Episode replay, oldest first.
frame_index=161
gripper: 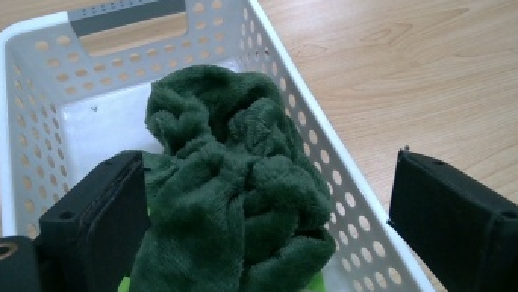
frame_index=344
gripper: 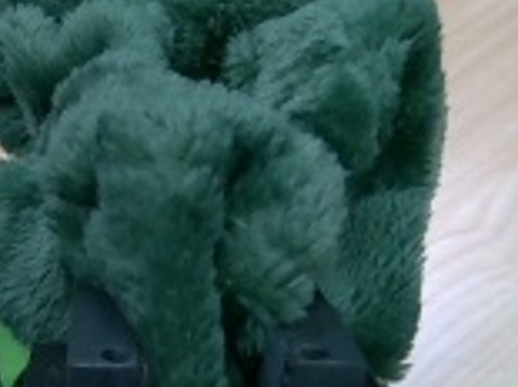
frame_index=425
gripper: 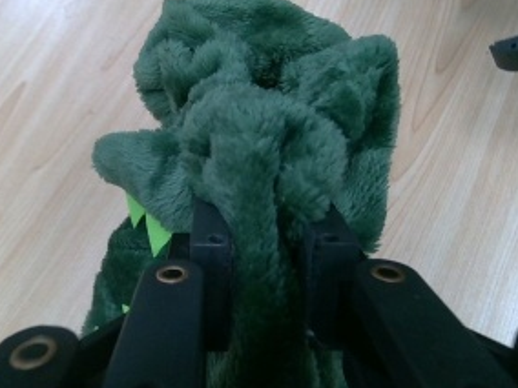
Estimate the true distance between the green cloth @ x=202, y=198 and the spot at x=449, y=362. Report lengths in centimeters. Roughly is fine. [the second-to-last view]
33
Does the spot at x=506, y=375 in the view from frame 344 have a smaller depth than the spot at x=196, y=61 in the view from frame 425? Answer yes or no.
no
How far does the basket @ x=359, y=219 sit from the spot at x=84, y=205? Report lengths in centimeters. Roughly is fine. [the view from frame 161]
15
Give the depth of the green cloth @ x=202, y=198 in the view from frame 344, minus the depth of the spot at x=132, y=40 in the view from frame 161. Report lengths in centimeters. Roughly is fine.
-19
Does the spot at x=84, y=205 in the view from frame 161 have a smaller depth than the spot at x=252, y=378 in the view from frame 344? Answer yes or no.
yes
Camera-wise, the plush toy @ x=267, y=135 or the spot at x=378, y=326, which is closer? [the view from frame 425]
spot at x=378, y=326
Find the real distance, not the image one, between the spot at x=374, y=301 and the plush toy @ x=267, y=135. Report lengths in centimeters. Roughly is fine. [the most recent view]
4
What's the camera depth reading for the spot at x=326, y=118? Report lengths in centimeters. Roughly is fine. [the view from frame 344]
10
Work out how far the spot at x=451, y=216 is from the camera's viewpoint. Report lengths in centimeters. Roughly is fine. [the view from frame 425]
26
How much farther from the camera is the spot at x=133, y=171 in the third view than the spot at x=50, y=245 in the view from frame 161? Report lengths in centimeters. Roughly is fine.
4
